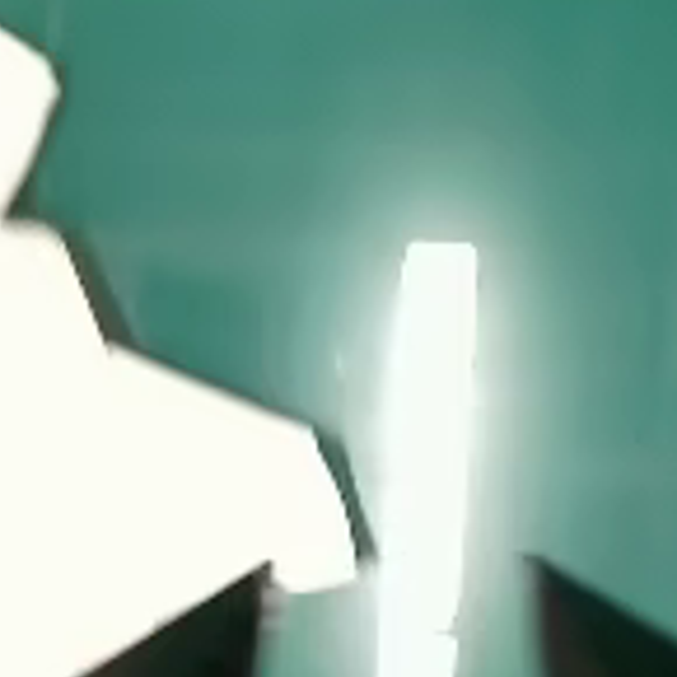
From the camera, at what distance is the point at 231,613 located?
0.139m

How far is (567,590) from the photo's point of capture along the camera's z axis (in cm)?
15.2

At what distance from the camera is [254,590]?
151 millimetres

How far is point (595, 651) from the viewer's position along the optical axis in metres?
0.135

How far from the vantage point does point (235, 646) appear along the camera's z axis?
5.19 inches

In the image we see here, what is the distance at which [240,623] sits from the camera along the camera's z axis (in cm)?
13.7

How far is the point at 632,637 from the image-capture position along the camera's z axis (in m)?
0.134
